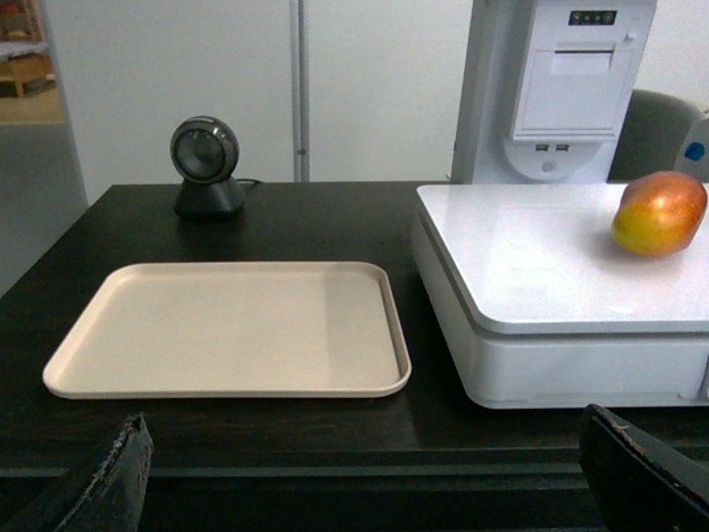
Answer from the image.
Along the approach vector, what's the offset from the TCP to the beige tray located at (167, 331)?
approx. 34.9 centimetres
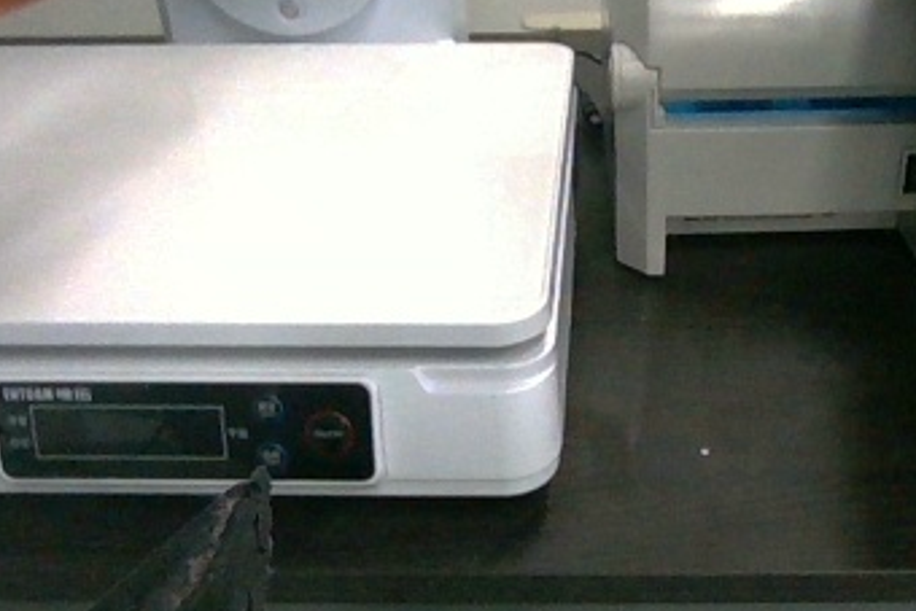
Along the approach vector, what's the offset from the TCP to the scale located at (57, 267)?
approx. 25.8 centimetres
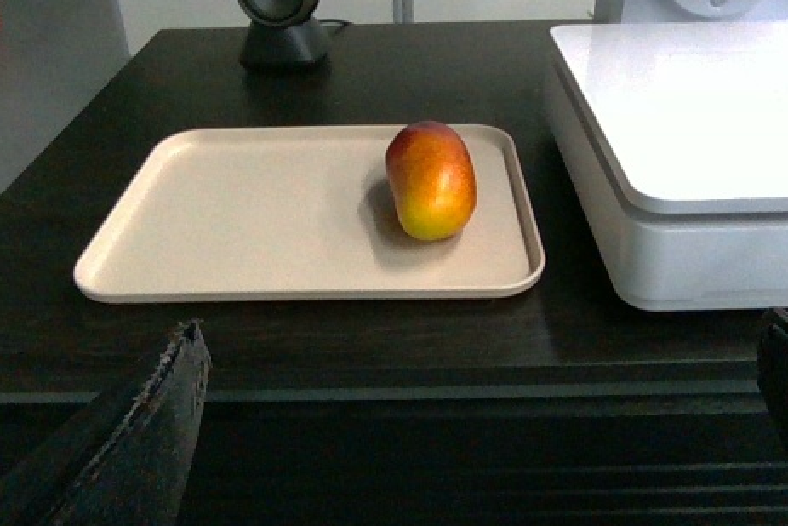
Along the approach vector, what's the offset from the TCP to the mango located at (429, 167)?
approx. 32.1 centimetres
